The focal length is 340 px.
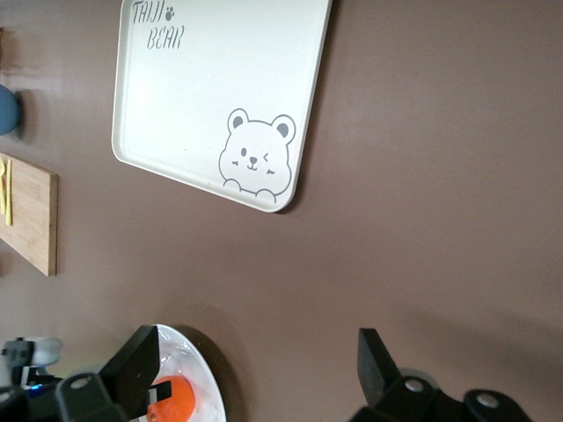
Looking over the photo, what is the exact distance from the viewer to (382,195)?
33.0 centimetres

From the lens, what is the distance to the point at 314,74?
13.84 inches

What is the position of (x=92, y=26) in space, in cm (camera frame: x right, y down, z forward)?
(-34.4, -33.5, 60.8)

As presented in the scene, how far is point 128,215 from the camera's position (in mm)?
589

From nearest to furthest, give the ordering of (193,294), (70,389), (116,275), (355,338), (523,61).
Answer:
1. (70,389)
2. (523,61)
3. (355,338)
4. (193,294)
5. (116,275)

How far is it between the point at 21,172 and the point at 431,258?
0.94m

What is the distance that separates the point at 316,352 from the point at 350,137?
0.24 meters

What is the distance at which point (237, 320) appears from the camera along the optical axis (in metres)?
0.46

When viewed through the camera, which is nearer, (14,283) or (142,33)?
(142,33)

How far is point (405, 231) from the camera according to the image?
1.052 ft

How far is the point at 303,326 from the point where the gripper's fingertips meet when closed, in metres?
0.25

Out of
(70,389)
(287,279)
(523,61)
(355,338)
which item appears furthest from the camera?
(287,279)

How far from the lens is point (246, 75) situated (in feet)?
1.35

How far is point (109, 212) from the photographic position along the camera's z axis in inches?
24.62

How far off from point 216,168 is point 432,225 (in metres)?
0.28

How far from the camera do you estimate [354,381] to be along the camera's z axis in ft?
1.19

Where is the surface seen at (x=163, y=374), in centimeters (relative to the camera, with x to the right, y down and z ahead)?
(-19.8, 26.7, 55.4)

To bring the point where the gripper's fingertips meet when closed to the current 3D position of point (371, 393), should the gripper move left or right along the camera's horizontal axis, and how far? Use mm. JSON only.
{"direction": "right", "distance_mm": 44}

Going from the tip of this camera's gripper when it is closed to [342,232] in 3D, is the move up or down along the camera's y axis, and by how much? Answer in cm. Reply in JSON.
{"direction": "up", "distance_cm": 3.9}

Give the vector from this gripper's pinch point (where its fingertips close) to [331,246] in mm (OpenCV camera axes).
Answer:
(62, -23, 203)

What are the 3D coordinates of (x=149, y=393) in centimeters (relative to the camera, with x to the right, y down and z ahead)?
(-18.9, 25.4, 47.3)

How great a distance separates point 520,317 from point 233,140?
34.9 cm

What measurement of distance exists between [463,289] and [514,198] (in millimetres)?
88

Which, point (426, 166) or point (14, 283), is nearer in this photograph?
point (426, 166)

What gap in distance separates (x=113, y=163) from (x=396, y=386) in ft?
2.04

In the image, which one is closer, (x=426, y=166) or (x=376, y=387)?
(x=376, y=387)

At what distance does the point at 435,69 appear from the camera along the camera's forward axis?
11.58 inches
